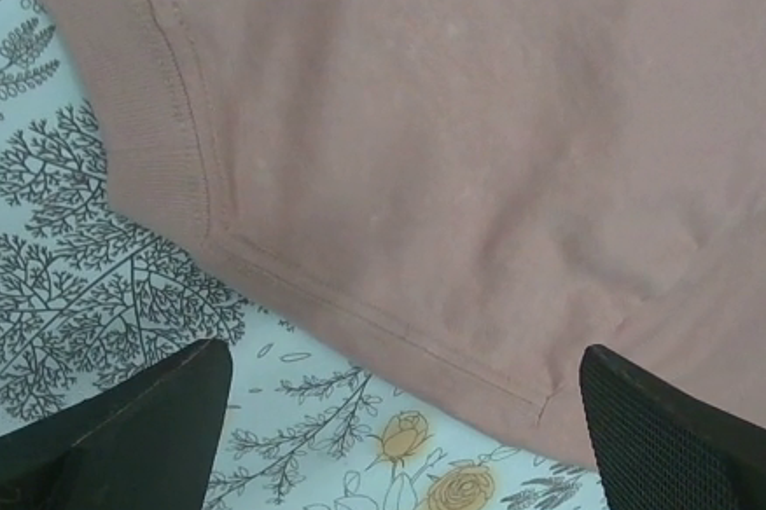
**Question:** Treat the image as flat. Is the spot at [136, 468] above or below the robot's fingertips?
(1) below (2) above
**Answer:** 1

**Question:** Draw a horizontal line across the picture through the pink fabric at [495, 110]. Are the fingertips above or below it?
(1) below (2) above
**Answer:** 1

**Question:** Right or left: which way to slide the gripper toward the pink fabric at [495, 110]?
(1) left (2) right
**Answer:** 2

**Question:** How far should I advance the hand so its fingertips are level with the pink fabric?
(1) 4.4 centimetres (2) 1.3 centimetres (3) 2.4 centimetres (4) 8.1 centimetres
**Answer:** 4

